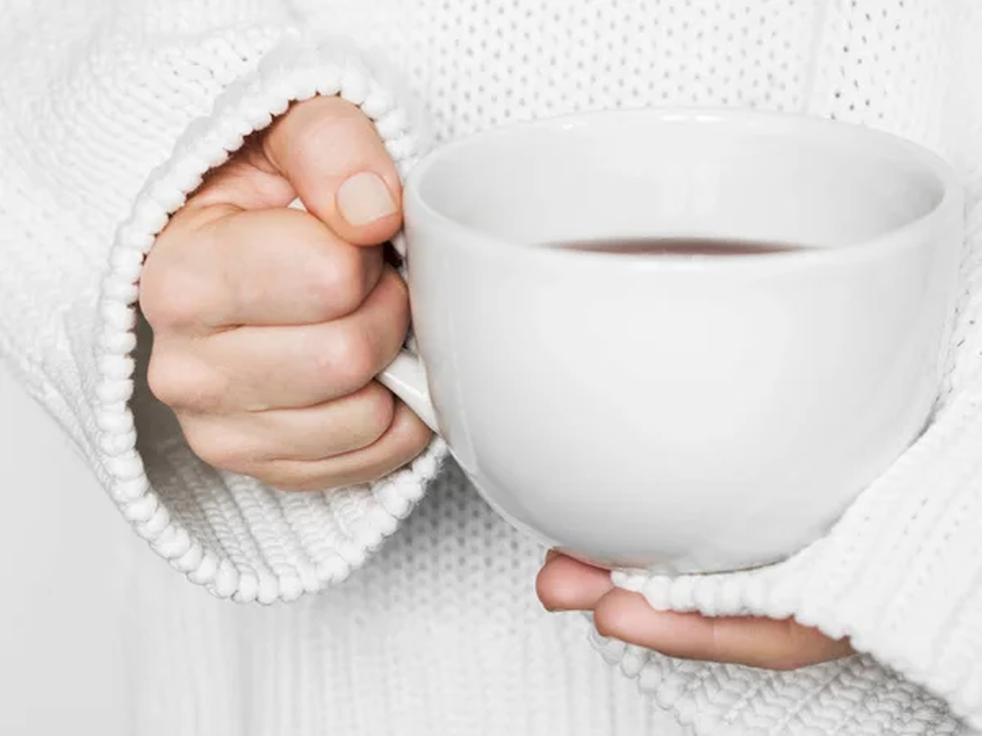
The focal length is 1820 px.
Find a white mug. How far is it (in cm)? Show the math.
Pixel: (670, 336)
Opposite edges: (385, 375), (950, 306)
Span in pixels = √((950 − 385)² + (375 − 306)²) = 569 px
Physical span ≈ 12.6 cm
Depth = focal length × physical span / span in pixels = 1820 × 12.6 / 569 = 40.3 cm
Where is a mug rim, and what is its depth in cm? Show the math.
Pixel: (673, 259)
Opposite edges: (403, 195), (963, 190)
Span in pixels = √((963 − 403)² + (195 − 190)²) = 560 px
Physical span ≈ 12.7 cm
Depth = focal length × physical span / span in pixels = 1820 × 12.7 / 560 = 41.3 cm
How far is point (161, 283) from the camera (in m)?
0.472
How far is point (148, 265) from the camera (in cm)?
47.5
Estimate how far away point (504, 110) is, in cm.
56.2
